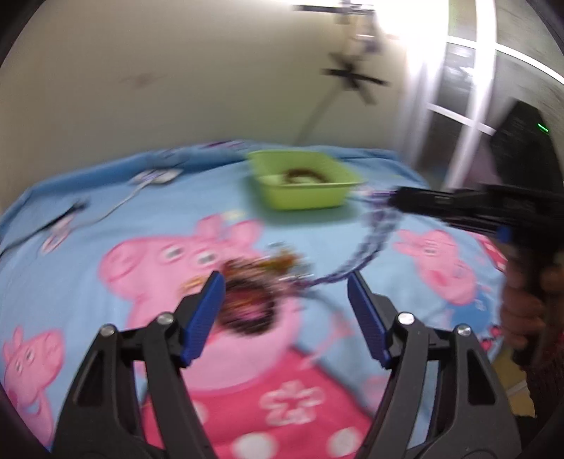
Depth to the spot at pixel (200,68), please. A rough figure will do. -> 33 cm
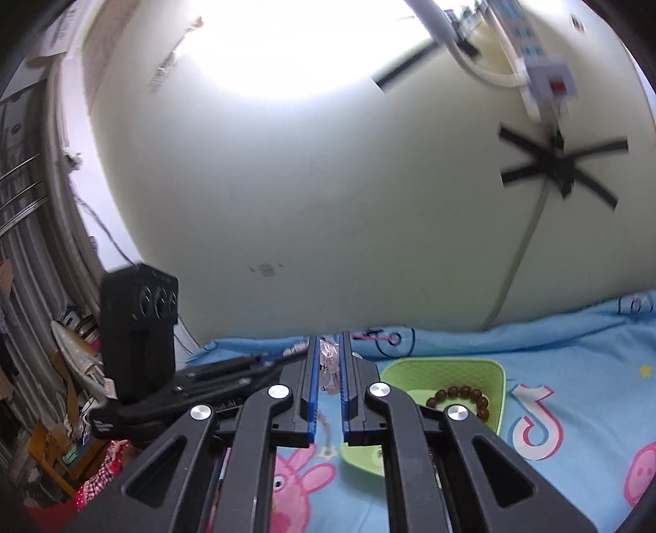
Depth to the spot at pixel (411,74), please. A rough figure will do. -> 21 cm
